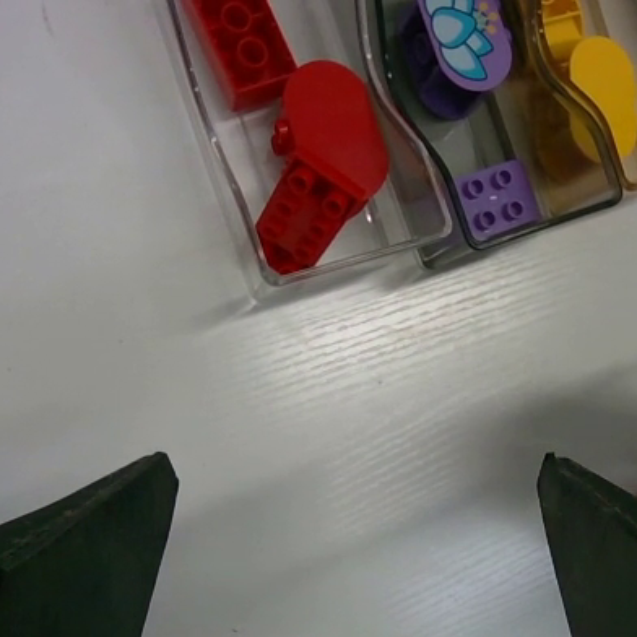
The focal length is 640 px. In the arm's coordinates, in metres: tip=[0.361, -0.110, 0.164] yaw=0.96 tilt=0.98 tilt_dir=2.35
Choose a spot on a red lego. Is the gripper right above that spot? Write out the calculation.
Red lego: at (244, 47)
Spot straight below the gripper: (279, 457)
Error right in the picture ≈ -0.021 m
Error up in the picture ≈ 0.180 m
Picture right, in the arm's axes = (cos(yaw), sin(yaw)) = (cos(0.96), sin(0.96)) = (0.574, 0.819)
Picture up, in the arm's axes = (-sin(yaw), cos(yaw)) = (-0.819, 0.574)
Move = error right * picture right + error up * picture up = -0.021 * (0.574, 0.819) + 0.180 * (-0.819, 0.574) = (-0.159, 0.086) m
Goal = tip + move = (0.361, -0.110) + (-0.159, 0.086) = (0.202, -0.024) m
Length of the move = sqrt((-0.159)^2 + 0.086^2) = 0.181 m
Lined up (within 0.02 m)? 0.181 >= 0.02, so no
